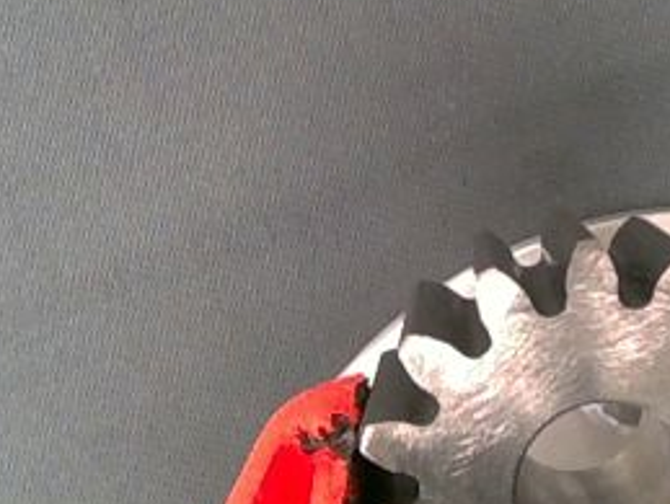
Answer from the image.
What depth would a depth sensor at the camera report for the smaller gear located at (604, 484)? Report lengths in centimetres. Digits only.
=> 9.2
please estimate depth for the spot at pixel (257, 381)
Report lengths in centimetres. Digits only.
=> 15.6
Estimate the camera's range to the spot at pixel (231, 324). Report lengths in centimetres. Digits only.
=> 15.5
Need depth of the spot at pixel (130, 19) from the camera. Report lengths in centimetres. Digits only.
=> 15.0
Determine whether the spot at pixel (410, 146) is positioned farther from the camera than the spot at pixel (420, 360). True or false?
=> True
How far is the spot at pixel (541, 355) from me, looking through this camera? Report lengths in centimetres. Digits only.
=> 8.0
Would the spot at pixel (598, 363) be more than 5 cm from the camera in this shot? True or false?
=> True
